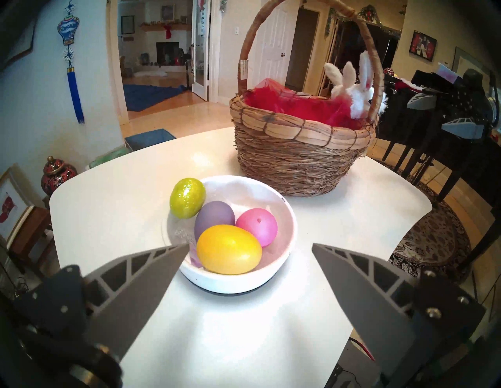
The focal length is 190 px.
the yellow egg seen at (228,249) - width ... 2.1 inches
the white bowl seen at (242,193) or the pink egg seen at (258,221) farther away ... The white bowl
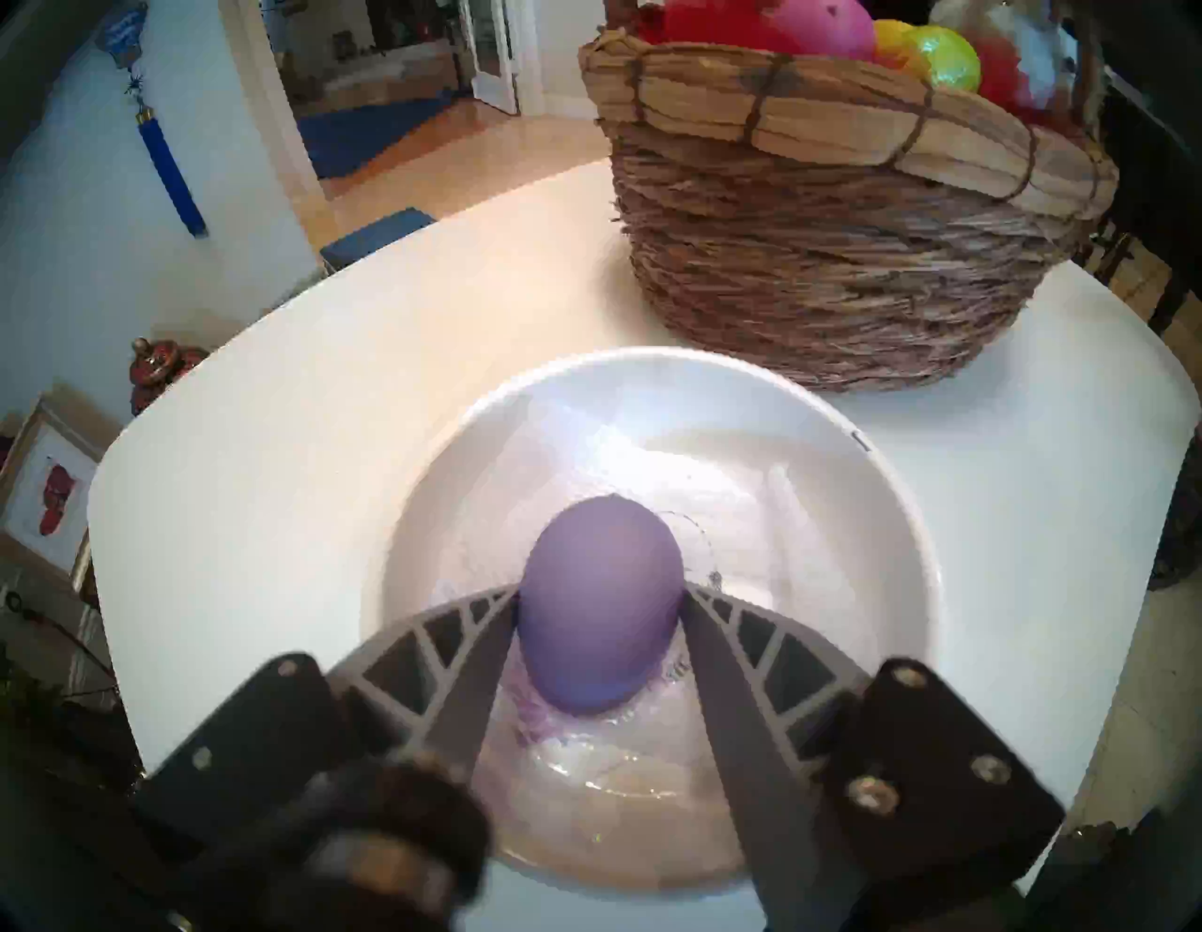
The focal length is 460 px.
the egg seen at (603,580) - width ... 1.5 inches
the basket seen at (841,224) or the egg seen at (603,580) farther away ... The basket
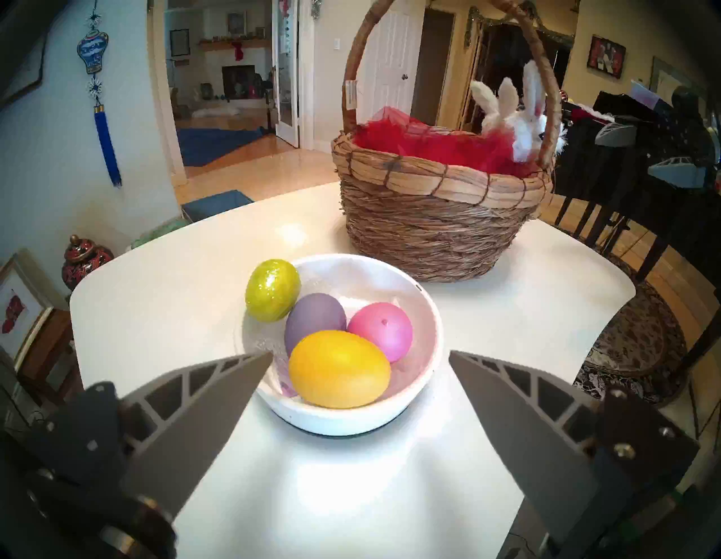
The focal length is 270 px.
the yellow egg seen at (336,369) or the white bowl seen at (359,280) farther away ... The white bowl
